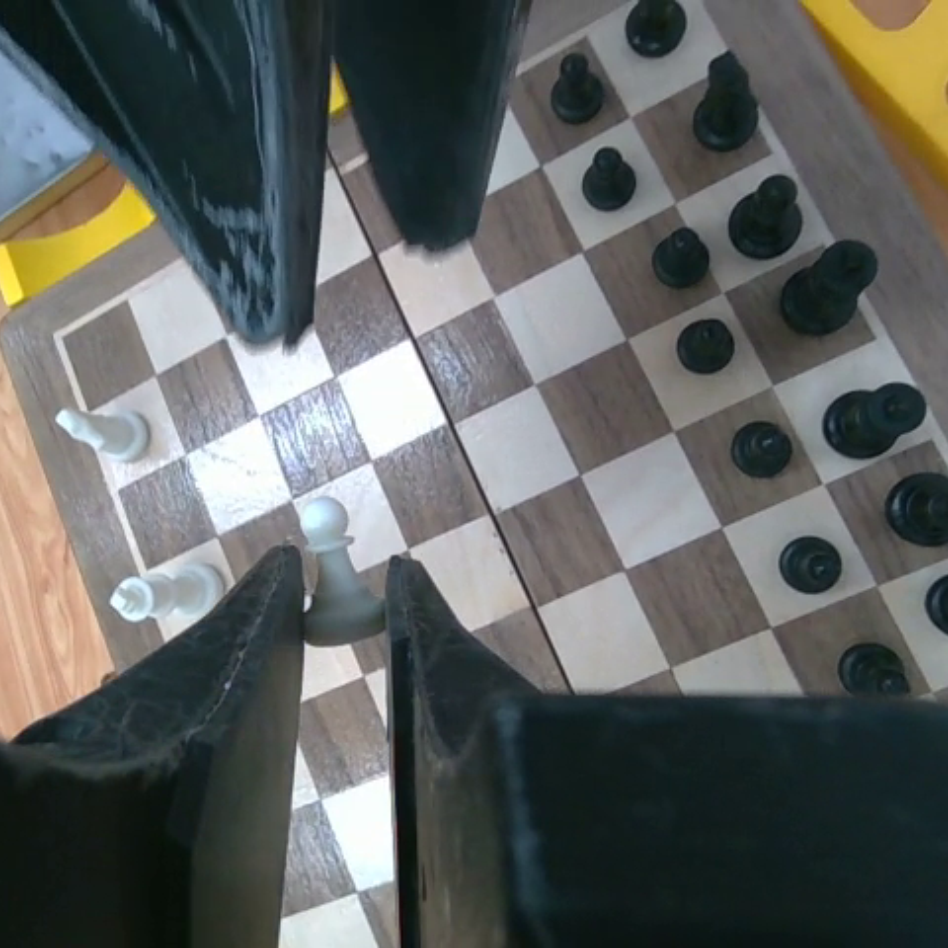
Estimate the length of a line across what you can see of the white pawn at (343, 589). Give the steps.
True size ≈ 2.4 cm
Edges: (340, 503), (345, 641)
Apparent size = sqrt((345 - 340)^2 + (641 - 503)^2) = 138 px
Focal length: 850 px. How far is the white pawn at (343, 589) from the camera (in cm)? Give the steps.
Depth = focal length * true size / apparent size = 850 * 2.4 / 138 = 14.8 cm
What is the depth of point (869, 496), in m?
0.23
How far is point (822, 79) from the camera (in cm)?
24.2
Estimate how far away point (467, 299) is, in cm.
26.7
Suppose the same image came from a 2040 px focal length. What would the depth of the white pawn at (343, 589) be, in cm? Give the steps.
Depth = focal length * true size / apparent size = 2040 * 2.4 / 138 = 35.5 cm
